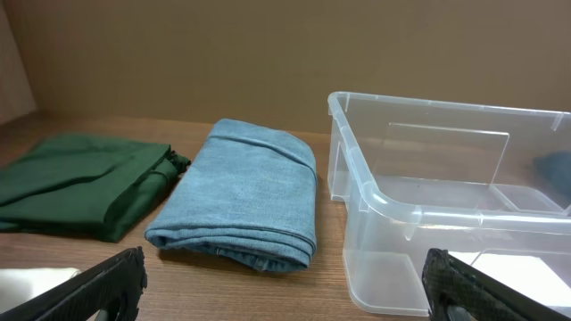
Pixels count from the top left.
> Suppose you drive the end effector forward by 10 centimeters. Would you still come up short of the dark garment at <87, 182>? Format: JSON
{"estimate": true}
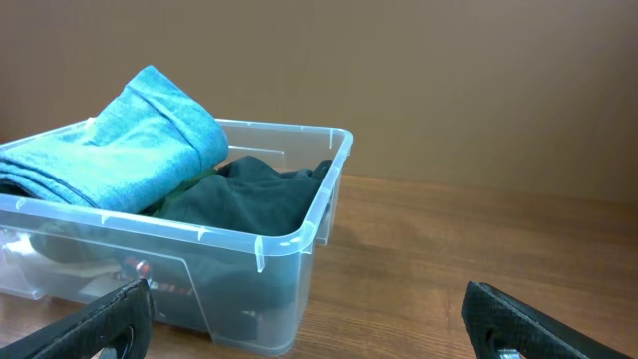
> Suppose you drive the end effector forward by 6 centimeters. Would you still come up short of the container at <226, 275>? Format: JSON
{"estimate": true}
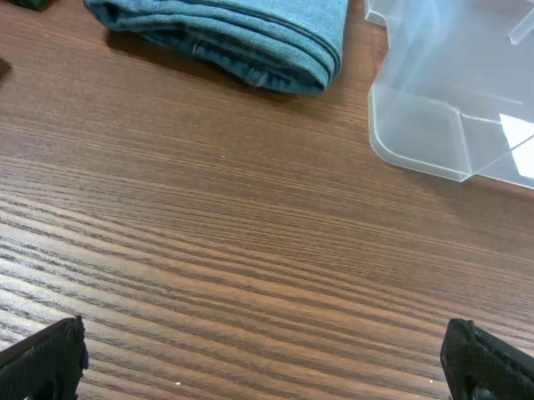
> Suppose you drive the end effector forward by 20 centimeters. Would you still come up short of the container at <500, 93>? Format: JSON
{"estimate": false}
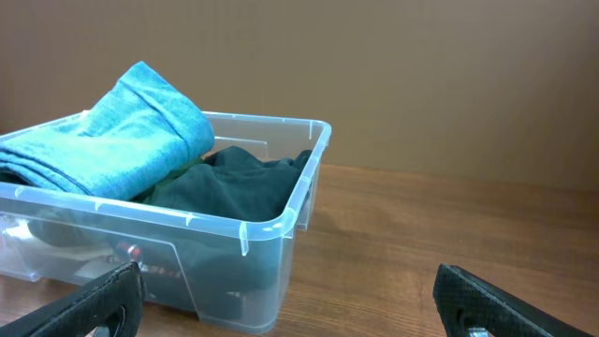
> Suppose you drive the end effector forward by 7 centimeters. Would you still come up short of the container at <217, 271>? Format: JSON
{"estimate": true}
